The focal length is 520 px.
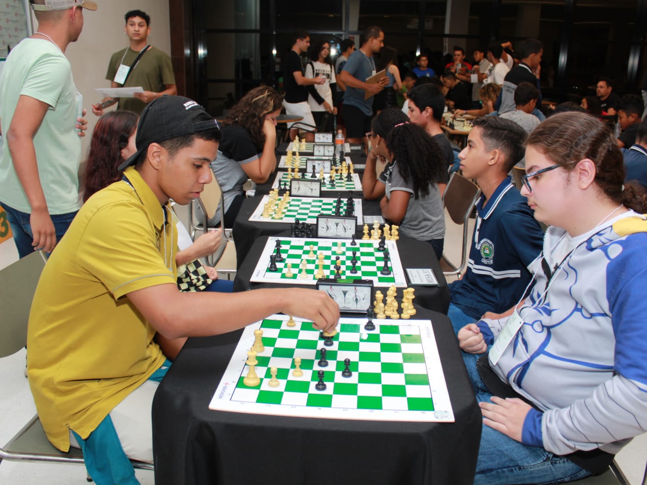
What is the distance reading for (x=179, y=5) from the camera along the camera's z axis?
8.43 metres

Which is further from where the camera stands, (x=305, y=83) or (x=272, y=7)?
(x=272, y=7)

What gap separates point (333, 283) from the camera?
161 centimetres

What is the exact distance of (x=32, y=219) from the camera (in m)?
2.14

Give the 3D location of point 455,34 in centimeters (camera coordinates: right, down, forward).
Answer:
(247, -390, 972)

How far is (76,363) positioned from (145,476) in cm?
86

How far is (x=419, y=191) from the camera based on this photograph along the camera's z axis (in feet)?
8.89

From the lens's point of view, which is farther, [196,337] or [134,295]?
[196,337]

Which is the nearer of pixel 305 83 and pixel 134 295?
pixel 134 295

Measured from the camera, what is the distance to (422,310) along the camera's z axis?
1684mm

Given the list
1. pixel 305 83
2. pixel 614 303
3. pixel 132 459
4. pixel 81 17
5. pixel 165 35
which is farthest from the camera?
pixel 165 35

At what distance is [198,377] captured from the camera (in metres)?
1.30

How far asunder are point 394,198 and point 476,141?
551 millimetres

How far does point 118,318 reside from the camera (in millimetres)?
1363

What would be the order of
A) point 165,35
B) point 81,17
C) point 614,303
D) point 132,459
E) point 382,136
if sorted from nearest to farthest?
point 614,303 < point 132,459 < point 81,17 < point 382,136 < point 165,35

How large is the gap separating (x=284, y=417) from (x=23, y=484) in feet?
4.60

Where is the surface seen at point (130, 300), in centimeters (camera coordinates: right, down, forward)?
(-48, 15, 130)

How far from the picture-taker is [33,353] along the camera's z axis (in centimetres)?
137

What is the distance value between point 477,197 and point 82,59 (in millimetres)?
4508

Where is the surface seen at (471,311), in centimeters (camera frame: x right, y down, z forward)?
(61, 29, 216)

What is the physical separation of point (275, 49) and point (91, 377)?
348 inches

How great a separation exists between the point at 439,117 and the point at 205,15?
6852 mm

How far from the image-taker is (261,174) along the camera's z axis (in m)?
3.54
